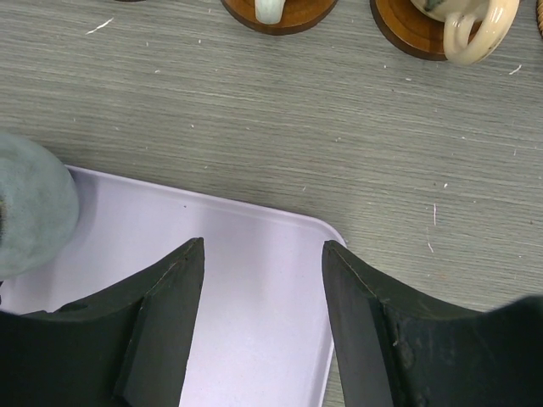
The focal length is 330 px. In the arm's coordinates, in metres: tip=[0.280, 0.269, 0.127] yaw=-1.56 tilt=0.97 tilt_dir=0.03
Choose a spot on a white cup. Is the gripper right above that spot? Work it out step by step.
White cup: pixel (459, 14)
Where the gripper would land: (266, 243)
Error right in the image ≈ 0.131 m
Error up in the image ≈ 0.156 m
Image right, in the arm's axes = (cos(yaw), sin(yaw)) = (cos(-1.56), sin(-1.56)) = (0.011, -1.000)
Image up, in the arm's axes = (-sin(yaw), cos(yaw)) = (1.000, 0.011)
Move = error right * image right + error up * image up = 0.131 * (0.011, -1.000) + 0.156 * (1.000, 0.011) = (0.157, -0.129) m
New position = tip + move = (0.280, 0.269) + (0.157, -0.129) = (0.437, 0.140) m
Distance to move = sqrt(0.157^2 + (-0.129)^2) = 0.203 m
Lined up (within 0.02 m)? 0.203 >= 0.02, so no
